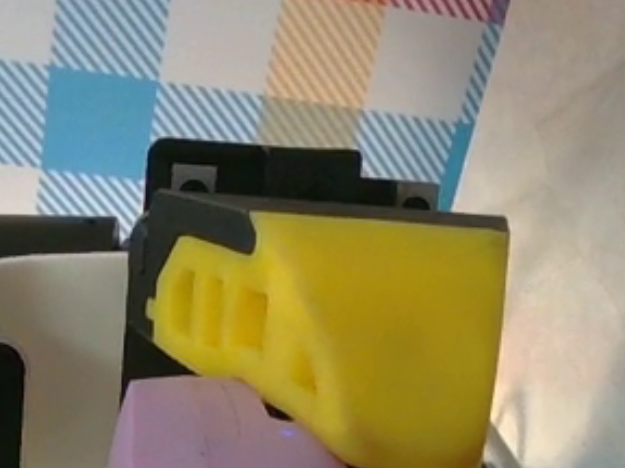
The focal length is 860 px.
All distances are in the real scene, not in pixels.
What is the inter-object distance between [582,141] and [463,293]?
0.475 metres

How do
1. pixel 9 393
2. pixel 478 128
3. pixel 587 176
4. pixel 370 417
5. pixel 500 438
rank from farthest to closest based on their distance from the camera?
pixel 478 128, pixel 500 438, pixel 587 176, pixel 9 393, pixel 370 417

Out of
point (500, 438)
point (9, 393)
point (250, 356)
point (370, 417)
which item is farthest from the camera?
point (500, 438)

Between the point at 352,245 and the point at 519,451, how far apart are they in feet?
1.679

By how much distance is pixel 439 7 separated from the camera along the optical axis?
0.711m

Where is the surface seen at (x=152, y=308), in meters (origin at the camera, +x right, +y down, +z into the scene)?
(-0.027, 0.013, 0.142)

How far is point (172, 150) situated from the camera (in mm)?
172

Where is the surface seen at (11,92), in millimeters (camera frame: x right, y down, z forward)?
(-241, -114, 662)

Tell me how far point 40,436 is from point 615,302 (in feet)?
1.325

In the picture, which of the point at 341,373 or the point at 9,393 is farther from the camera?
the point at 9,393

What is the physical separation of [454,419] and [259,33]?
62.4 centimetres

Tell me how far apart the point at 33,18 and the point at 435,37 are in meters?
0.326

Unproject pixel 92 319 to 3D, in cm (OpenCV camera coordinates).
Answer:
(-4.6, 1.8, 17.4)

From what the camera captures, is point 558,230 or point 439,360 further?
point 558,230

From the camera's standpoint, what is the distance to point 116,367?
176 mm

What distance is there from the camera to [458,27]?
721 millimetres

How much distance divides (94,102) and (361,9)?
0.753 feet

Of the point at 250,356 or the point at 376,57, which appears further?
the point at 376,57

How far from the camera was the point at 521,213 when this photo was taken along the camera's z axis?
0.611 meters

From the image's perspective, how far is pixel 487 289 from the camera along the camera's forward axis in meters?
0.106

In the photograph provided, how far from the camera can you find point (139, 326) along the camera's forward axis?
6.06 inches

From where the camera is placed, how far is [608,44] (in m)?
0.533

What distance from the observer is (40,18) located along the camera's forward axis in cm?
64.5
